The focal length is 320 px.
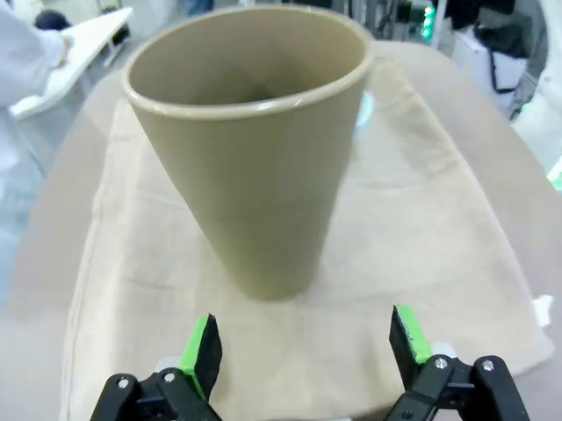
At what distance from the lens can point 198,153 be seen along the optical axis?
3.53 inches

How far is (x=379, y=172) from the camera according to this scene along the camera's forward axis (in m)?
0.275

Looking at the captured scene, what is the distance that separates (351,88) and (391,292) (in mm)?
162

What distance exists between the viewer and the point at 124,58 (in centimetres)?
260.0

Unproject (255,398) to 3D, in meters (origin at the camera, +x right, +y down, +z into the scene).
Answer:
(-0.015, 0.106, 0.163)

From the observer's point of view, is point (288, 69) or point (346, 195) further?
point (346, 195)

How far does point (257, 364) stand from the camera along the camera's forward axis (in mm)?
180

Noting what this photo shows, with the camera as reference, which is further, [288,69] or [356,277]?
[356,277]

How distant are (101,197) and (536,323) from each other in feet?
1.274

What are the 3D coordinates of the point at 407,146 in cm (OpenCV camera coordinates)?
(12.3, -6.7, 28.9)

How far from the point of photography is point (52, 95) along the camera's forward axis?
1.577 ft

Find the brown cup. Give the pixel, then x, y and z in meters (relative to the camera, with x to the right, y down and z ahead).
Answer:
[250,158], at (-0.009, -0.016, 0.089)

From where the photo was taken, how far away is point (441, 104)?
0.359 metres

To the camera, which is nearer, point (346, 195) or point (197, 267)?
point (197, 267)

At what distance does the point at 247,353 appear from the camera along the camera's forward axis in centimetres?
18.5

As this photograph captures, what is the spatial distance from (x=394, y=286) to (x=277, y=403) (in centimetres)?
11.2

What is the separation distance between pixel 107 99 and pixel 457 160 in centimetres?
45.1

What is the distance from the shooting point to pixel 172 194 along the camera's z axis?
0.264m
